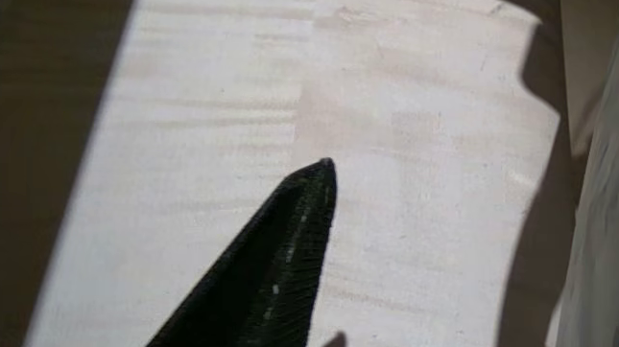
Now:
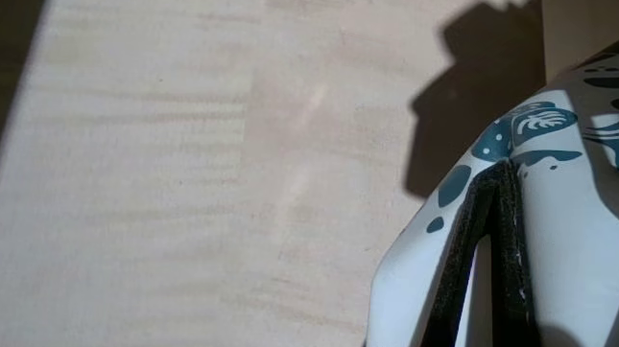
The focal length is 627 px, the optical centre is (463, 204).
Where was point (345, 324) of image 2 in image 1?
[383, 302]
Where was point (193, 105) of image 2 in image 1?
[250, 112]
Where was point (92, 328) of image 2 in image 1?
[163, 301]
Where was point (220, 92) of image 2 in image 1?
[273, 100]
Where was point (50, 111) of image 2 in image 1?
[129, 117]
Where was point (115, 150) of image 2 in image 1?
[184, 149]
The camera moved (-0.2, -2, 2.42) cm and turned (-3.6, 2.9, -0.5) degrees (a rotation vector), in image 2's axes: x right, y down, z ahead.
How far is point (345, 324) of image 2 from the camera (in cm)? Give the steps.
Match in image 1: (383, 302)
Lens distortion: small
With the camera's turn undone = (383, 302) rotated by (3.6, -2.9, 0.5) degrees = (351, 262)
Parallax in y = 262 - 324 = -62 px
Pixels from centre = 262 - 204 = 58 px
Depth = (focal length * move down - pixels from centre * move ahead) / parallax = (627 * (-2) - 58 * 2.42) / (-62) = (-1254 - 140.36) / (-62) = -1394.36 / (-62) = 22.5 cm
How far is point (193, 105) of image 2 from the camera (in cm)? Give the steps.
Match in image 1: (250, 112)
Lens distortion: small
With the camera's turn undone = (250, 112) rotated by (3.6, -2.9, 0.5) degrees = (212, 67)
Parallax in y = 67 - 105 = -38 px
Pixels from centre = 67 - 204 = -137 px
Depth = (focal length * move down - pixels from centre * move ahead) / parallax = (627 * (-2) - (-137) * 2.42) / (-38) = (-1254 - (-331.54)) / (-38) = -922.46 / (-38) = 24.3 cm
